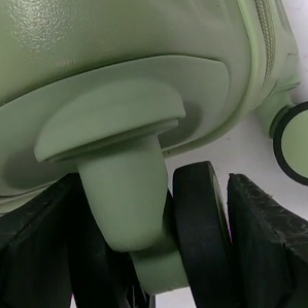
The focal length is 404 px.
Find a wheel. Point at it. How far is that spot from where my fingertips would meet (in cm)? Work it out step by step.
Where the fingertips would meet: pixel (157, 181), depth ≈ 14.9 cm
Wheel: pixel (199, 245), depth ≈ 11.7 cm
Ahead = object depth - fingertip depth = 11.7 - 14.9 = -3.2 cm
Right of the fingertips ≈ 1.4 cm
Down from the fingertips ≈ 1.5 cm
Straight-line distance = √(ahead² + right² + down²) = √((-3.2)² + 1.4² + 1.5²) = 3.8 cm
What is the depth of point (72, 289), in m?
0.123
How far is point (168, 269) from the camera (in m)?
0.123
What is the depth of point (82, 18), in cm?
9.9
